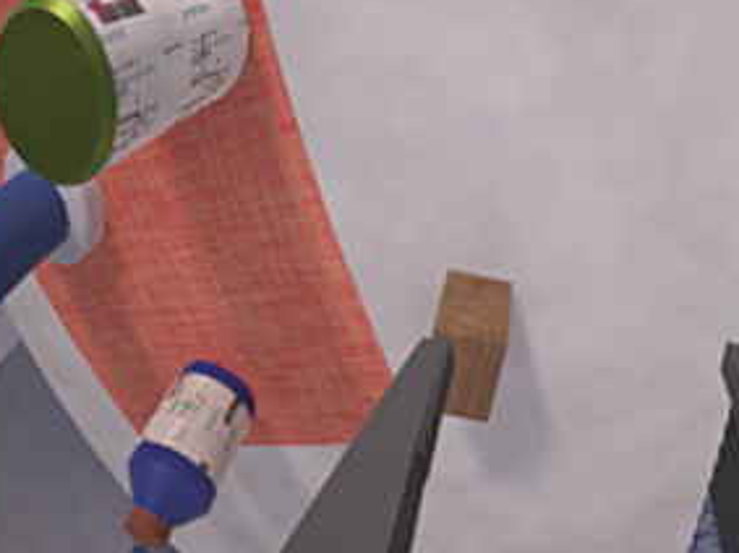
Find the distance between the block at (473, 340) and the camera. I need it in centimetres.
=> 25.7
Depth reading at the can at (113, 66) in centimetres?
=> 17.1
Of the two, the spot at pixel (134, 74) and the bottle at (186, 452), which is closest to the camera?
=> spot at pixel (134, 74)
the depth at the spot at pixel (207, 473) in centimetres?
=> 34.2
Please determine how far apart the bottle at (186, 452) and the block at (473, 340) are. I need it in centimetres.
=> 20.7
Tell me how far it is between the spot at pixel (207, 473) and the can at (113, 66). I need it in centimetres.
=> 25.9
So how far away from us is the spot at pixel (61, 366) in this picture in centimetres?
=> 47.6
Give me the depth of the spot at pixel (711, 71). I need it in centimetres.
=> 20.4
